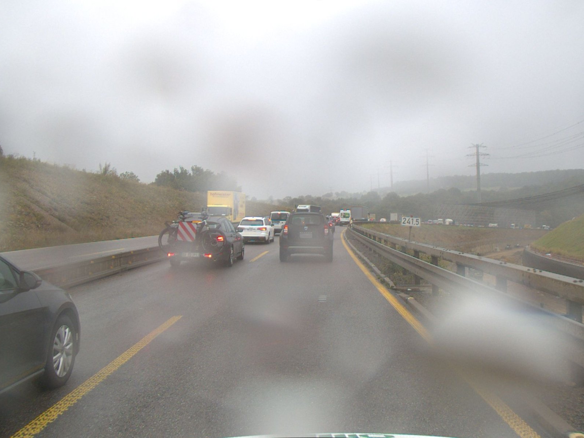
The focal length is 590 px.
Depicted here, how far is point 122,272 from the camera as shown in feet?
51.0

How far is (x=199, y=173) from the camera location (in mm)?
16071

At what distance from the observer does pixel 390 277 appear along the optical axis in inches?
549

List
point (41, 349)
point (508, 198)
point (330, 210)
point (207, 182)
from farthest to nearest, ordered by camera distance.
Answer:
point (330, 210)
point (207, 182)
point (508, 198)
point (41, 349)

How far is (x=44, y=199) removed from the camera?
48.8 metres

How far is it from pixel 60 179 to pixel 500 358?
192ft

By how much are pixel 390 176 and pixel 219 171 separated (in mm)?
4668

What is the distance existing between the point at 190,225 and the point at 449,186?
705cm

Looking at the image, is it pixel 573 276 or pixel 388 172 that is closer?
pixel 573 276

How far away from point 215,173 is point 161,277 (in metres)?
3.00

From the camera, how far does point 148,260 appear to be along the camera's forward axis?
15754mm

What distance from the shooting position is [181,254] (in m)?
15.9

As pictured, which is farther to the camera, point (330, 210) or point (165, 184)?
point (330, 210)

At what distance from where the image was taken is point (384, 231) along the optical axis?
16.0 metres

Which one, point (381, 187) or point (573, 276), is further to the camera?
point (381, 187)

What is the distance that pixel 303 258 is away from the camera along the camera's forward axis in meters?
19.0

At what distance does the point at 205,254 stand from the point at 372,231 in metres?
4.53

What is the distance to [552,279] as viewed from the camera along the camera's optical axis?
5.55 m

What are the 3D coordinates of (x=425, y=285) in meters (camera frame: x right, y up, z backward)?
(2.92, -1.40, -12.85)

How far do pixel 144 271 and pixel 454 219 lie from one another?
8.34 m

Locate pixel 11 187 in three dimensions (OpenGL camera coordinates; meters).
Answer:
(-21.77, 2.34, -46.81)

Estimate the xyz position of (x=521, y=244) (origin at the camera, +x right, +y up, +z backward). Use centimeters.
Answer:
(601, -62, -1521)

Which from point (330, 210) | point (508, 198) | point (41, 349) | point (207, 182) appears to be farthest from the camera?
point (330, 210)
